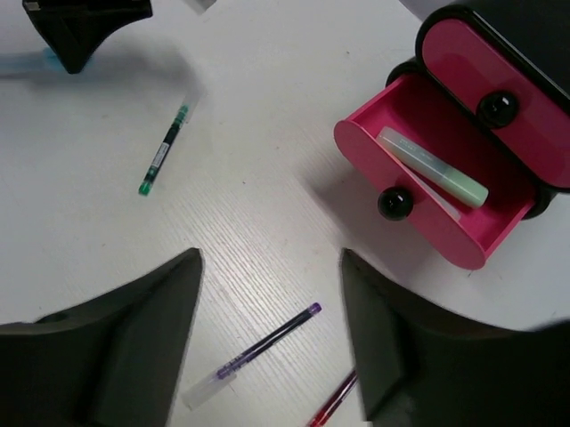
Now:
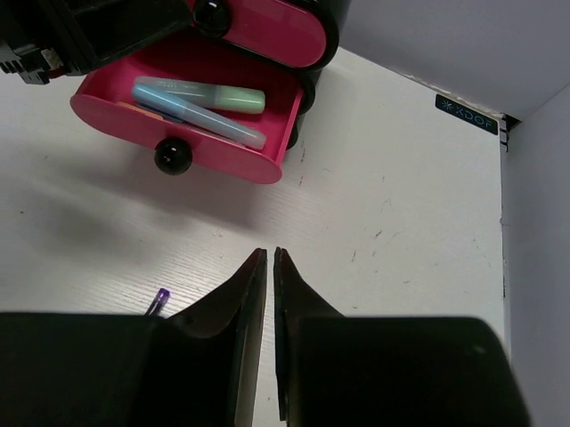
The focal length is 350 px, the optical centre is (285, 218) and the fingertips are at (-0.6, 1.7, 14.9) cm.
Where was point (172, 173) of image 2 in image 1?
[388, 216]
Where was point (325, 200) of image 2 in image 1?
[485, 302]
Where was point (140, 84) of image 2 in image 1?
[386, 134]
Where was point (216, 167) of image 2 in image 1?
[420, 229]
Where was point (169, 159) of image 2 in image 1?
[392, 204]
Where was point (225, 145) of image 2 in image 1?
[445, 215]
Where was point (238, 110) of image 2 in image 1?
[455, 196]
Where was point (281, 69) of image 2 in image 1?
[525, 176]
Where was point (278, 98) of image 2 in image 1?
[503, 197]
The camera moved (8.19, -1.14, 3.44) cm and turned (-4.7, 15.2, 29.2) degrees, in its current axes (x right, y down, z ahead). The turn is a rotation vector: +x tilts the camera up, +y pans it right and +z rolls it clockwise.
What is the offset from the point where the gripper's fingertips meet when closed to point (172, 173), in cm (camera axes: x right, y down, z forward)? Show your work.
In image 1: (388, 216)
Lens distortion: small
With the camera's turn undone = (388, 216) rotated by (4.7, -15.2, -29.2) degrees = (276, 163)
Parallax in x = 276 - 172 = 104 px
Pixels from centre = 276 - 285 = -9 px
Depth = (focal length * move right - pixels from centre * move ahead) / parallax = (350 * 8.19 - (-9) * 3.44) / 104 = (2866.5 - (-30.96)) / 104 = 2897.46 / 104 = 27.9 cm
Right of the camera = (x - centre x) * depth / focal length = (172 - 285) * 27.9 / 350 = -9.0 cm
Down from the camera = (y - centre y) * depth / focal length = (173 - 218) * 27.9 / 350 = -3.6 cm
From the fingertips = (right, down, depth) - fingertips = (-9.0, -3.6, 27.9) - (-0.6, 1.7, 14.9) = (-8.4, -5.3, 13.0) cm
Is that point where the fingertips would close? no
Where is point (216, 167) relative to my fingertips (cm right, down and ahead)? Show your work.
In image 1: (420, 229)
Lens distortion: small
With the camera's turn undone = (420, 229) rotated by (4.7, -15.2, -29.2) degrees = (307, 160)
Parallax in x = 307 - 216 = 91 px
Pixels from centre = 307 - 285 = 22 px
Depth = (focal length * move right - pixels from centre * move ahead) / parallax = (350 * 8.19 - 22 * 3.44) / 91 = (2866.5 - 75.68) / 91 = 2790.82 / 91 = 30.7 cm
Right of the camera = (x - centre x) * depth / focal length = (216 - 285) * 30.7 / 350 = -6.1 cm
Down from the camera = (y - centre y) * depth / focal length = (167 - 218) * 30.7 / 350 = -4.5 cm
From the fingertips = (right, down, depth) - fingertips = (-6.1, -4.5, 30.7) - (-0.6, 1.7, 14.9) = (-5.5, -6.2, 15.8) cm
Is that point where the fingertips would close? no
